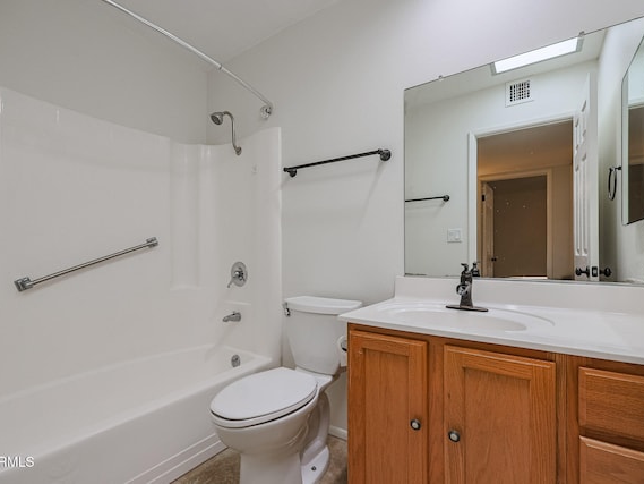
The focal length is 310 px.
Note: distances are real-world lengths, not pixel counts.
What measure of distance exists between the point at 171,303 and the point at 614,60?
252cm

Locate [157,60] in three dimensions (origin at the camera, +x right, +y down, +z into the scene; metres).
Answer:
(-1.14, -1.26, 2.14)

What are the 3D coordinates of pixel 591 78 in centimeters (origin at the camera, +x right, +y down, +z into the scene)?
(102, -62, 121)

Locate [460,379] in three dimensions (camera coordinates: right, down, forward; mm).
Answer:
(393, 391, 903)

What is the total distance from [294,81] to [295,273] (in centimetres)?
118

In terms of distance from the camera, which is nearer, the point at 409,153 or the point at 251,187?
the point at 409,153

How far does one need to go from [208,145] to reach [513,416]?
2346 millimetres

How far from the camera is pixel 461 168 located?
1449 mm

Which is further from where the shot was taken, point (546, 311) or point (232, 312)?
point (232, 312)

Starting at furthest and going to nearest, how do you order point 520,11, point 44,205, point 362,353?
point 44,205
point 520,11
point 362,353

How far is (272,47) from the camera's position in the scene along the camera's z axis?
79.7 inches

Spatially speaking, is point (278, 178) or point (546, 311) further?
point (278, 178)

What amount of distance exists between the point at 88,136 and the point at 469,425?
2.23 m

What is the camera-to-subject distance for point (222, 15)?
1858mm

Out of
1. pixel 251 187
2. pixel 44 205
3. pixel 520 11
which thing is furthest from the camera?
pixel 251 187

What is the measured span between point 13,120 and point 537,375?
2.34m

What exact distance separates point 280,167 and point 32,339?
61.8 inches

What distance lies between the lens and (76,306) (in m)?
1.67

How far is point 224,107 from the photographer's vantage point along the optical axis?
2.32 m

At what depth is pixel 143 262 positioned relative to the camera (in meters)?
1.98

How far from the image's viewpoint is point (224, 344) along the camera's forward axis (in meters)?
2.14

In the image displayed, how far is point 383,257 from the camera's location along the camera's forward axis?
5.21ft

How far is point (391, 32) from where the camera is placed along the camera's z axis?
5.16 feet
